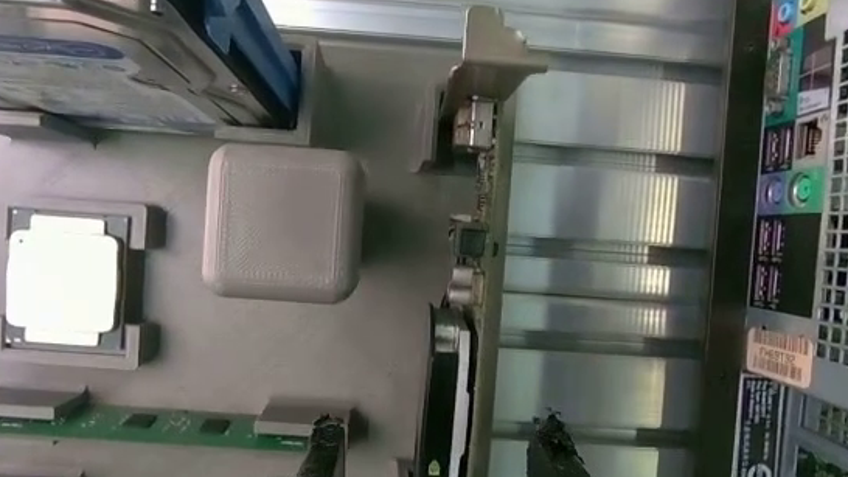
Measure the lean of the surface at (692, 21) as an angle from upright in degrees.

90

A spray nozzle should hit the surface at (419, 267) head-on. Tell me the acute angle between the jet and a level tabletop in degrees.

89

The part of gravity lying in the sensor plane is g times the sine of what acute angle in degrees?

3

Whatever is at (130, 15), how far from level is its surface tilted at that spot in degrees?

88

